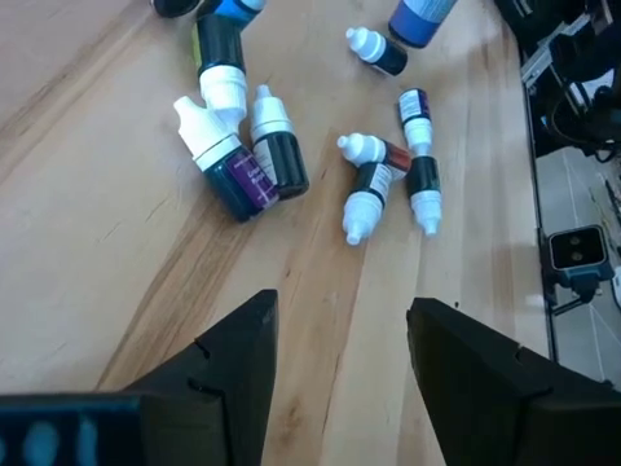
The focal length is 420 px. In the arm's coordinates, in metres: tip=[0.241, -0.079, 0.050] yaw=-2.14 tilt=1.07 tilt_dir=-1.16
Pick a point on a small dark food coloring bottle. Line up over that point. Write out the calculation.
Small dark food coloring bottle: at (378, 51)
Spot straight below the gripper: (274, 329)
Gap right in the picture ≈ 0.039 m
Gap up in the picture ≈ 0.137 m
Picture right, in the arm's axes = (cos(yaw), sin(yaw)) = (cos(-2.14), sin(-2.14)) = (-0.539, -0.842)
Picture up, in the arm's axes = (-sin(yaw), cos(yaw)) = (0.842, -0.539)
Move = gap right × picture right + gap up × picture up = 0.039 × (-0.539, -0.842) + 0.137 × (0.842, -0.539) = (0.094, -0.107) m
Target = tip + move = (0.241, -0.079) + (0.094, -0.107) = (0.335, -0.186) m
Length of the move = √(0.094² + (-0.107)²) = 0.142 m
Lined up to begin with (within 0.02 m)? 0.142 ≥ 0.02, so no
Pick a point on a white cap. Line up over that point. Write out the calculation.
White cap: at (223, 84)
Spot straight below the gripper: (274, 329)
Gap right in the picture ≈ -0.035 m
Gap up in the picture ≈ 0.066 m
Picture right, in the arm's axes = (cos(yaw), sin(yaw)) = (cos(-2.14), sin(-2.14)) = (-0.539, -0.842)
Picture up, in the arm's axes = (-sin(yaw), cos(yaw)) = (0.842, -0.539)
Move = gap right × picture right + gap up × picture up = -0.035 × (-0.539, -0.842) + 0.066 × (0.842, -0.539) = (0.074, -0.006) m
Target = tip + move = (0.241, -0.079) + (0.074, -0.006) = (0.315, -0.085) m
Length of the move = √(0.074² + (-0.006)²) = 0.074 m
Lined up to begin with (within 0.02 m)? 0.074 ≥ 0.02, so no
